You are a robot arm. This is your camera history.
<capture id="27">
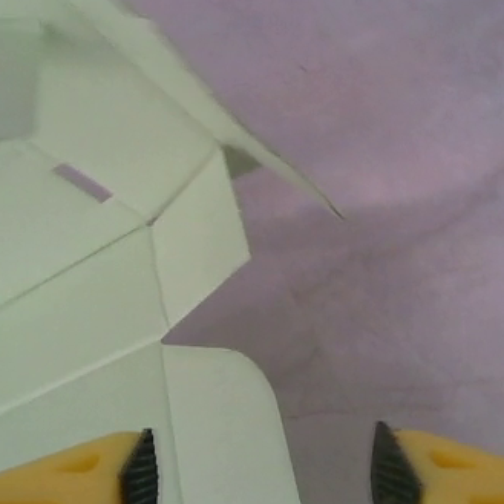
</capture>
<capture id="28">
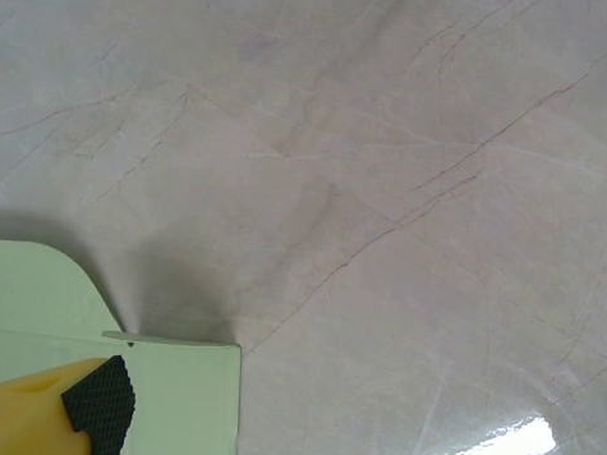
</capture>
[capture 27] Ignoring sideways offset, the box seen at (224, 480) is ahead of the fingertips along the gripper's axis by 0.04 meters.
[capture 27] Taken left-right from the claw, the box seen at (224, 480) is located 0.01 meters to the left.
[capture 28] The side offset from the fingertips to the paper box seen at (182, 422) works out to 0.07 meters to the left.
